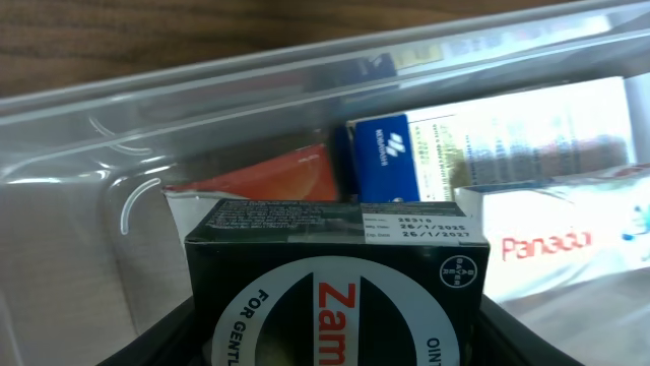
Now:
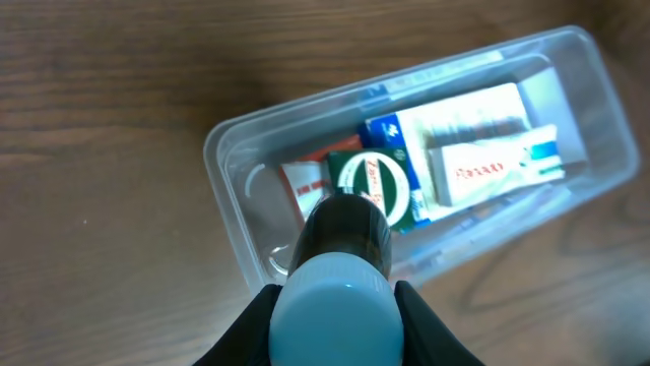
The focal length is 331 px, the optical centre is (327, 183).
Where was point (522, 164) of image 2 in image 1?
[627, 236]
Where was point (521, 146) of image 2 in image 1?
[631, 204]
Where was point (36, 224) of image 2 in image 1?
out of view
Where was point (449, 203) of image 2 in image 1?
hidden
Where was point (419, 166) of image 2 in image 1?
hidden
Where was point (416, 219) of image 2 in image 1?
hidden
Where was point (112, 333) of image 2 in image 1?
out of view
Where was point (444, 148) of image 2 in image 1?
[487, 197]
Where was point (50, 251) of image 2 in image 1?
out of view
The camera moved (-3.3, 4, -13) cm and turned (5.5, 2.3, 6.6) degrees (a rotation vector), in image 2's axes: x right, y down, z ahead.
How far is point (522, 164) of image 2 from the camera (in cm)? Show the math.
Match in image 1: (627, 236)
Lens distortion: small
With the camera's turn undone = (627, 236) rotated by (-5.5, -2.3, -6.6) degrees = (614, 233)
Disparity in x = 614 - 522 = 92 px
Pixels from centre = 614 - 327 = 287 px
Depth = (focal length · move right - pixels from centre · move ahead) / disparity = (331 · (-3.3) - 287 · (-13)) / 92 = (-1092.3 - (-3731)) / 92 = 2638.7 / 92 = 28.7 cm
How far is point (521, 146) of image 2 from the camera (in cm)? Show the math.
Match in image 1: (631, 204)
Lens distortion: small
With the camera's turn undone = (631, 204) rotated by (-5.5, -2.3, -6.6) degrees = (611, 201)
Disparity in x = 611 - 521 = 90 px
Pixels from centre = 611 - 327 = 284 px
Depth = (focal length · move right - pixels from centre · move ahead) / disparity = (331 · (-3.3) - 284 · (-13)) / 90 = (-1092.3 - (-3692)) / 90 = 2599.7 / 90 = 28.9 cm
